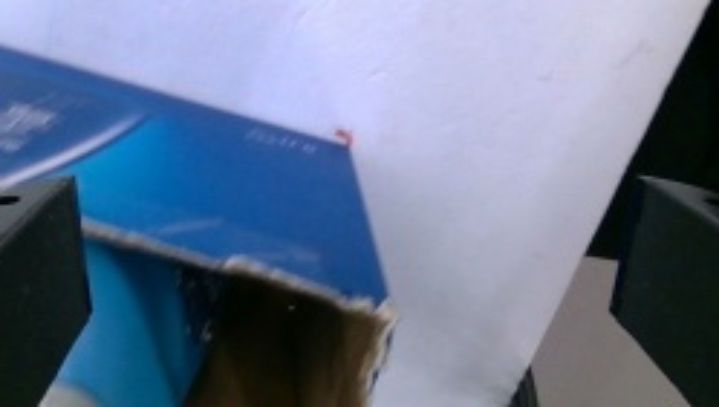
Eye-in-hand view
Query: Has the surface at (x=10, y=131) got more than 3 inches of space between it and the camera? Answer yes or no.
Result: yes
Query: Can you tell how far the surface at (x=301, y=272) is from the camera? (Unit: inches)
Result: 6.4
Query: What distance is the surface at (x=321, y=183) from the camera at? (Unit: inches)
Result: 9.7
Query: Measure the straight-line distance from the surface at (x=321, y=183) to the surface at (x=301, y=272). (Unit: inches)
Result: 3.4
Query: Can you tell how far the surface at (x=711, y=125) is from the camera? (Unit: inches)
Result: 15.8
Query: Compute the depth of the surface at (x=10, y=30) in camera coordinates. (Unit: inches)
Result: 11.1
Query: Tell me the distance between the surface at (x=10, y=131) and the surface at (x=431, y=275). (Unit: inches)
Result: 9.1
